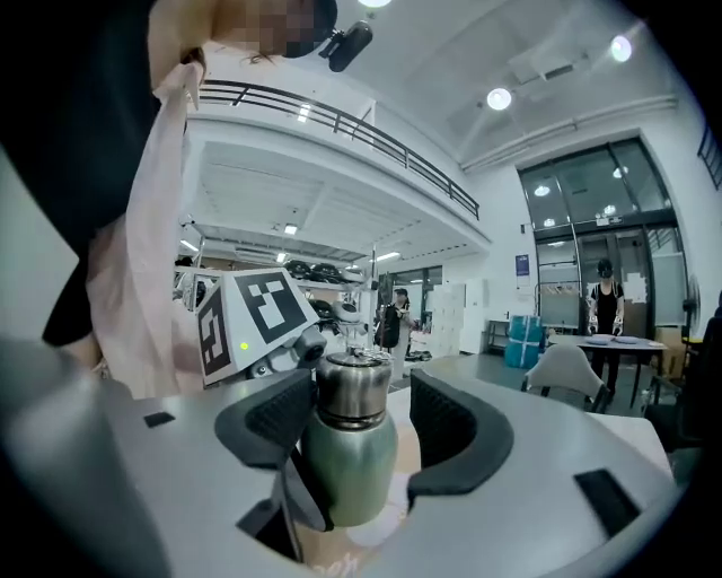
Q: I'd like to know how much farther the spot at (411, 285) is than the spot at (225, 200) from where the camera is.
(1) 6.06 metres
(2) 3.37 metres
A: (2) 3.37 metres
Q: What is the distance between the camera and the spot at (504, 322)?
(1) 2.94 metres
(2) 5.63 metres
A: (1) 2.94 metres
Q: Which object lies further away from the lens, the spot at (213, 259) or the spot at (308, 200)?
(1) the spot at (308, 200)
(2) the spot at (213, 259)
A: (2) the spot at (213, 259)
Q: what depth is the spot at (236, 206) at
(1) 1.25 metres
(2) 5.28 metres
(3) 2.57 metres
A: (3) 2.57 metres
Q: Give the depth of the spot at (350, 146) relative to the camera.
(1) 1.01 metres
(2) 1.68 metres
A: (2) 1.68 metres
